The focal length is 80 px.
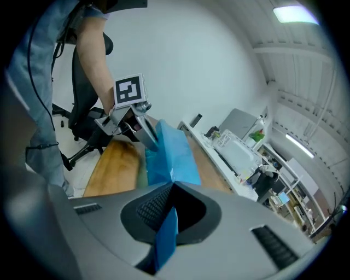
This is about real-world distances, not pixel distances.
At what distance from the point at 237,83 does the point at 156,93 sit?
1315 mm

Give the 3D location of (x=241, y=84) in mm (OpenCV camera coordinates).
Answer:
(1139, -928, 1027)

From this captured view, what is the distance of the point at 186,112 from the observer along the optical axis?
115.8 centimetres

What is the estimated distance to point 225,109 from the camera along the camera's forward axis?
49.17 inches

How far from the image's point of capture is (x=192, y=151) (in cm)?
51.9

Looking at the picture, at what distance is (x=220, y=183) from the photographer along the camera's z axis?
379 millimetres

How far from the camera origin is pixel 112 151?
0.186 metres

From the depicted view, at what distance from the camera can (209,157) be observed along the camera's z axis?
608 millimetres

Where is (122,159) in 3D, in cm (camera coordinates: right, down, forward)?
(-13.5, 5.3, 18.8)

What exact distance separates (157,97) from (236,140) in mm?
1005

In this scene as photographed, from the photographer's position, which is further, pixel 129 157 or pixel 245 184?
pixel 245 184

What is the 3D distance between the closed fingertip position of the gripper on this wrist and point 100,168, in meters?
0.156

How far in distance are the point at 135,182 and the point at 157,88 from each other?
1036 millimetres

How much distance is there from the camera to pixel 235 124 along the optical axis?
113.4 centimetres

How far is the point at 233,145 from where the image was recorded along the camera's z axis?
66.7 cm

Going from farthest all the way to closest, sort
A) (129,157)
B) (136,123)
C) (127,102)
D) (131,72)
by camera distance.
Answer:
(131,72), (129,157), (136,123), (127,102)

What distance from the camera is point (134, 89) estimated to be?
13.8 centimetres

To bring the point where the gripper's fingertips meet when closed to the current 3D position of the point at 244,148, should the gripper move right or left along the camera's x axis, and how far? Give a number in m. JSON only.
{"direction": "right", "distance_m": 0.599}

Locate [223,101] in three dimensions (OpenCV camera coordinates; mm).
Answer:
(788, -605, 1159)

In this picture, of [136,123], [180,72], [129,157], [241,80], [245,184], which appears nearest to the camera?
[136,123]

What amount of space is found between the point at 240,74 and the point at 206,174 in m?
1.627

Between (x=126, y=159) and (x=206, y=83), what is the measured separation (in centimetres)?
125.4

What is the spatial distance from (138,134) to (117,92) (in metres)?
0.100

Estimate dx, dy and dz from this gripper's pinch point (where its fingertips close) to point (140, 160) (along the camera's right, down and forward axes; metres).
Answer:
(-0.092, 0.008, 0.118)

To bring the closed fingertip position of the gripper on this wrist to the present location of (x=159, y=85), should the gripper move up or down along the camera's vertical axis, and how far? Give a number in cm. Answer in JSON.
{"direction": "up", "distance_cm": 69.7}

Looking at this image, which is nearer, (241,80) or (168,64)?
(168,64)
